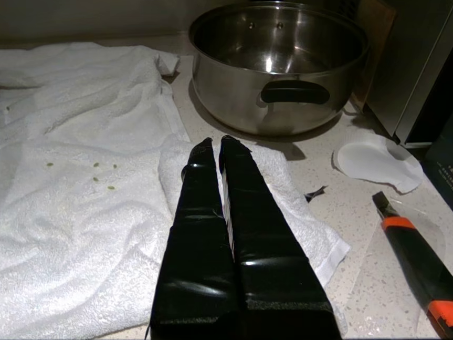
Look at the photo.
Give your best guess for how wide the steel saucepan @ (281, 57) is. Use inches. I'd put it at 8.7 in.
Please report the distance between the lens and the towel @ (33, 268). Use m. 0.336 m or so.
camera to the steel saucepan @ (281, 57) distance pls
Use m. About 0.588 m.
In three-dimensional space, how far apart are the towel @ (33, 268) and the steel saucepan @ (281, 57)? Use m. I'd say 0.494 m.
